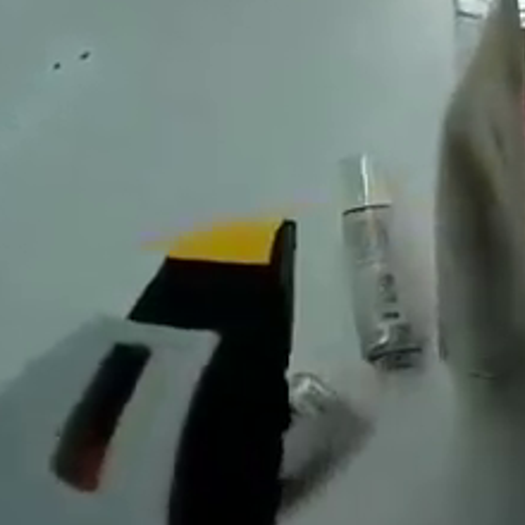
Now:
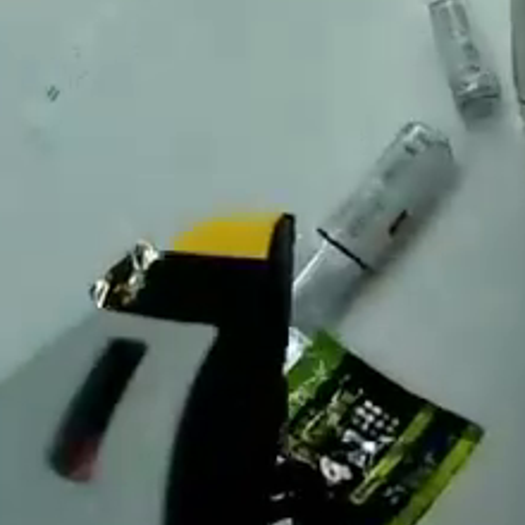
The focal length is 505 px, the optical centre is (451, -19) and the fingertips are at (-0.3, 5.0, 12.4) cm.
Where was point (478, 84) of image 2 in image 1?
[393, 336]
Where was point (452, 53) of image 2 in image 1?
[364, 286]
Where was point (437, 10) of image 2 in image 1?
[352, 222]
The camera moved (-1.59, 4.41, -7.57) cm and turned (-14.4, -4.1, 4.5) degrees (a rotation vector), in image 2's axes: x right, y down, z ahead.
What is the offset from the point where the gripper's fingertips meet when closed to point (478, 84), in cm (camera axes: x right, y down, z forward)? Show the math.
Match in image 1: (393, 336)
Lens distortion: too large to triangulate
Depth ≈ 28.2 cm
Right of the camera = (x - centre x) × depth / focal length = (478 - 451) × 28.2 / 505 = 1.5 cm
Down from the camera = (y - centre y) × depth / focal length = (84 - (-19)) × 28.2 / 505 = 5.8 cm
Offset = (right, down, depth) - fingertips = (1.5, 5.8, 28.2) - (-0.3, 5.0, 12.4) = (1.8, 0.8, 15.8) cm
Would the fingertips close on that exact spot? no
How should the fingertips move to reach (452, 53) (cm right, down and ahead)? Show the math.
Match in image 1: (364, 286)
Lens distortion: too large to triangulate
Depth ≈ 30.5 cm
Right of the camera = (x - centre x) × depth / focal length = (452 - 451) × 30.5 / 505 = 0.1 cm
Down from the camera = (y - centre y) × depth / focal length = (53 - (-19)) × 30.5 / 505 = 4.3 cm
Offset = (right, down, depth) - fingertips = (0.1, 4.3, 30.5) - (-0.3, 5.0, 12.4) = (0.4, -0.7, 18.1) cm
Would the fingertips close on that exact spot? no
